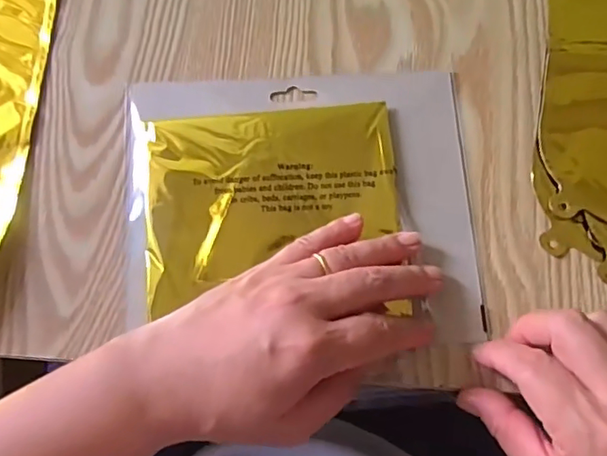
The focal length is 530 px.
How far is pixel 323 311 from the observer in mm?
240

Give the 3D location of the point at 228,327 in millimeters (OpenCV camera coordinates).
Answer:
(-33, 44, 239)

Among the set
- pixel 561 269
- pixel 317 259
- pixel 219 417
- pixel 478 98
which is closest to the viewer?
pixel 219 417

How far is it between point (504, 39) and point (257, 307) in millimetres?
235

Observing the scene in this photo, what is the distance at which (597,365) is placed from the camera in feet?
0.727

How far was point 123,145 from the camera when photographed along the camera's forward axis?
319 mm

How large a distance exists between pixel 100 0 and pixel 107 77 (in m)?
0.057

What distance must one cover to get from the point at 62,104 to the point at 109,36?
2.11 inches

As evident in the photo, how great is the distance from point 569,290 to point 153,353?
222 millimetres

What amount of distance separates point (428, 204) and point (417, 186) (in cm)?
1.2

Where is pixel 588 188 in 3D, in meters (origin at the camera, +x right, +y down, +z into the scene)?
(0.166, -0.023, 0.303)

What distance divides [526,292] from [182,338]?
185 millimetres

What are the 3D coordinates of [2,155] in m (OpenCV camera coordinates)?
(-0.176, -0.042, 0.322)

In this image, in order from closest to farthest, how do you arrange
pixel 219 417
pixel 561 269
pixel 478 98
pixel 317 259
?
pixel 219 417, pixel 317 259, pixel 561 269, pixel 478 98

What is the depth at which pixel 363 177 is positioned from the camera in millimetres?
308

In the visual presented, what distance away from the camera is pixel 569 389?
0.219 meters

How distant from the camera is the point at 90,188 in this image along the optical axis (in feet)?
1.033

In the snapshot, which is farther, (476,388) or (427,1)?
(427,1)

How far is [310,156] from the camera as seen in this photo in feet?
1.016

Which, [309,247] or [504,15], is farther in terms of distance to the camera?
[504,15]

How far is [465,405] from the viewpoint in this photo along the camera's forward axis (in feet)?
0.880

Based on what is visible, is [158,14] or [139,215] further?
[158,14]

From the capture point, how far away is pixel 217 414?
0.229 m
